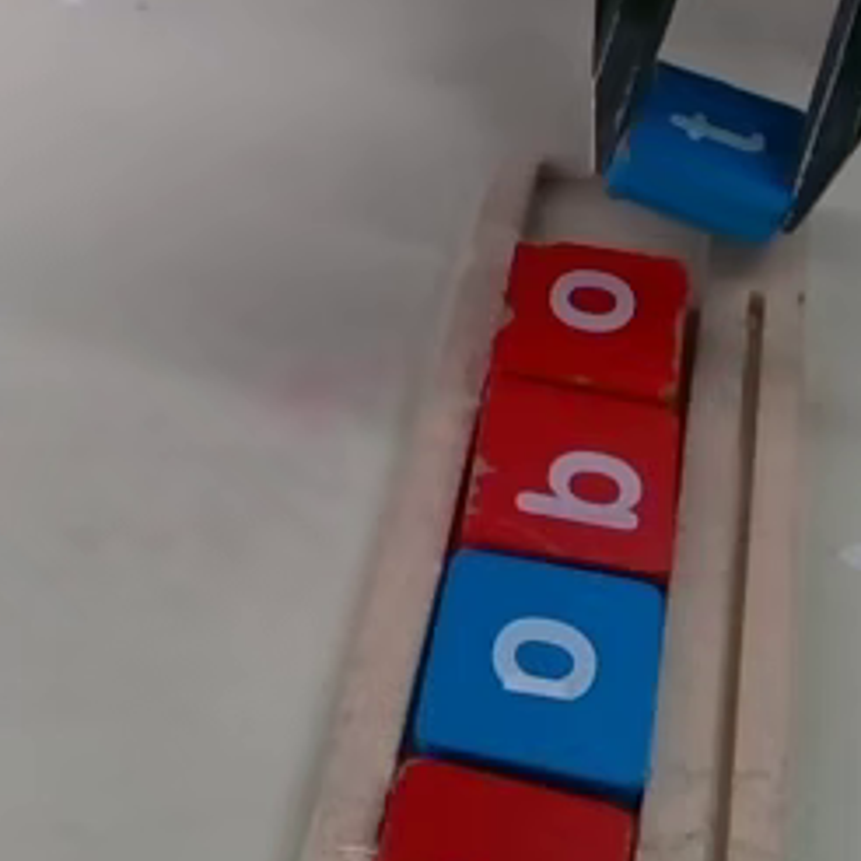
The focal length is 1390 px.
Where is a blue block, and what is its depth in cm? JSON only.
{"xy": [544, 656], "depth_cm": 19.4}
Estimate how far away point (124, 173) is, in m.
0.273
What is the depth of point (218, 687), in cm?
19.8
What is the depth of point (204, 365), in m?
0.239
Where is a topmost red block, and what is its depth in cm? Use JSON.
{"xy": [596, 313], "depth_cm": 23.6}
